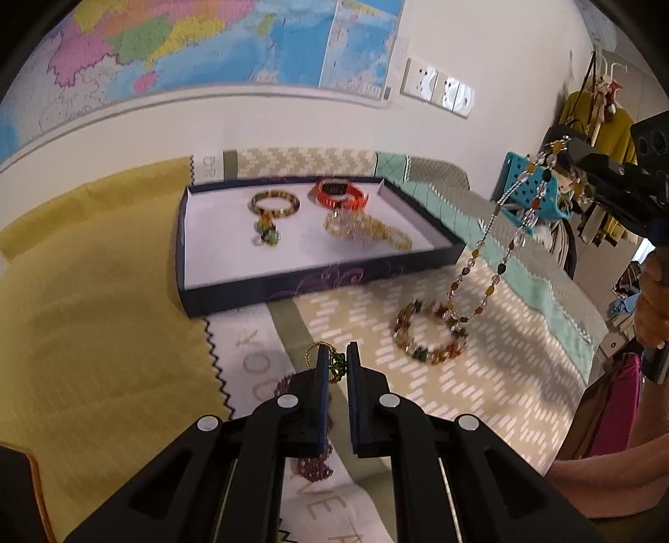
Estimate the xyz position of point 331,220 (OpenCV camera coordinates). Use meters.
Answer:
(-0.004, -0.080, 0.297)

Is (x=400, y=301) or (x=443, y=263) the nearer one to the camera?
(x=400, y=301)

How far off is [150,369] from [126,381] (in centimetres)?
2.2

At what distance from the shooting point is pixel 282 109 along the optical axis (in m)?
0.334

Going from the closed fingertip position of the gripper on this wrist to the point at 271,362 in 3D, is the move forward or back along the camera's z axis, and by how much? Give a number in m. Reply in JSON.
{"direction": "forward", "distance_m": 0.034}

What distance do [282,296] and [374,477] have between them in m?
0.147

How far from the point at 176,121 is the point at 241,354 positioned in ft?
1.148

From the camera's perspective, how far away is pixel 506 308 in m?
0.252

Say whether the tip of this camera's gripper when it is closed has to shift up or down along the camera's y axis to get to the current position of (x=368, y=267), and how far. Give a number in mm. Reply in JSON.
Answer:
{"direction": "up", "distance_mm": 53}

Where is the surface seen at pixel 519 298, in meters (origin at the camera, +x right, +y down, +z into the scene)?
(0.240, 0.013, 0.272)

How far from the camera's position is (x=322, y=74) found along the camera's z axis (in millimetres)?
312

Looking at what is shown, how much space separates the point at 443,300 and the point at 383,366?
10.7 cm

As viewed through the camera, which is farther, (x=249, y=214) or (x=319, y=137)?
(x=319, y=137)

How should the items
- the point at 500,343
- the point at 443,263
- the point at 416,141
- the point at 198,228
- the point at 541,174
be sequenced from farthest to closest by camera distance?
the point at 541,174 → the point at 416,141 → the point at 443,263 → the point at 198,228 → the point at 500,343

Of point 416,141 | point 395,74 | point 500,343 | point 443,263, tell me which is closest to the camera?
point 500,343

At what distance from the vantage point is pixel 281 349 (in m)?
0.173

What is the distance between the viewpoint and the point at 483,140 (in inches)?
23.06

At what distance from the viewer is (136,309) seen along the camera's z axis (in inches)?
6.45

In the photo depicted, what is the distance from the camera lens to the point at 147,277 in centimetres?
18.9

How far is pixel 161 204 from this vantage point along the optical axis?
0.924ft

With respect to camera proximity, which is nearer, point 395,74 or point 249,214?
point 249,214

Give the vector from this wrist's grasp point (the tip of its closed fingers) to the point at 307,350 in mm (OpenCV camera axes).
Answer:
(-19, 9, 46)

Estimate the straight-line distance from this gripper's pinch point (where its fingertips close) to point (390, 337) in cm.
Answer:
8.1

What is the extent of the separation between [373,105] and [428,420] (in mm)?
510

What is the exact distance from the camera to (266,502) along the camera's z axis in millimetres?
40

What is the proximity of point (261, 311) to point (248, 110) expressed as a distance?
324mm

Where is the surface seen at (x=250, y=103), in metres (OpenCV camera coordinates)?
(-0.129, -0.284, 0.302)
